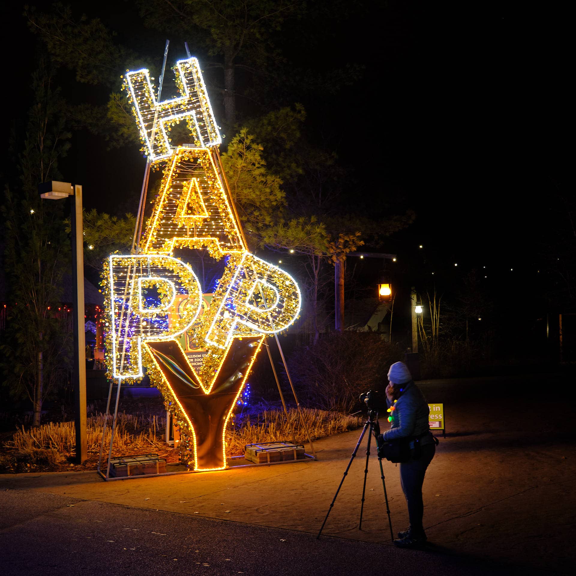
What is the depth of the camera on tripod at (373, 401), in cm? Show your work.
Endpoints: (359, 400), (386, 400)
True span ≈ 24.3 cm
Span in pixels = 386 - 359 = 27 px
Focal length ≈ 640 px
Distance = focal length · true span / span in pixels = 640 · 24.3 / 27 = 576.0 cm
